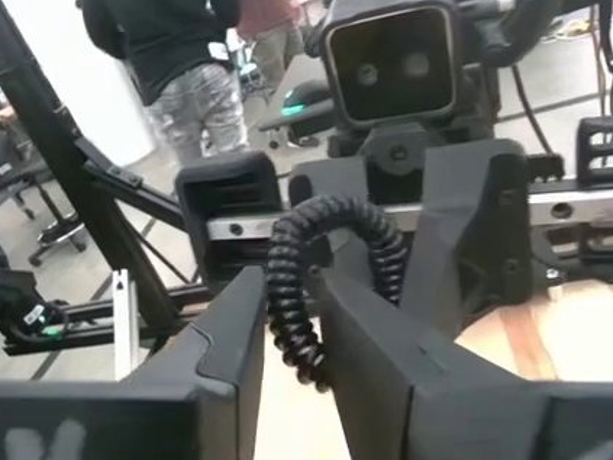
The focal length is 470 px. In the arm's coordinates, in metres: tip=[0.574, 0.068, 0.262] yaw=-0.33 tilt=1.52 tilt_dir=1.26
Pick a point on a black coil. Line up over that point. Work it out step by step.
Black coil: pixel (326, 214)
Where the gripper would land: (291, 282)
Offset right in the image ≈ 0.013 m
Offset up in the image ≈ 0.016 m
Image right, in the arm's axes = (cos(yaw), sin(yaw)) = (cos(-0.33), sin(-0.33)) = (0.946, -0.324)
Image up, in the arm's axes = (-sin(yaw), cos(yaw)) = (0.324, 0.946)
Move = offset right * image right + offset up * image up = 0.013 * (0.946, -0.324) + 0.016 * (0.324, 0.946) = (0.017, 0.011) m
Target = tip + move = (0.574, 0.068) + (0.017, 0.011) = (0.591, 0.079) m
Length of the move = sqrt(0.017^2 + 0.011^2) = 0.02025 m
Lined up to begin with (within 0.02 m)? 0.02025 >= 0.02, so no
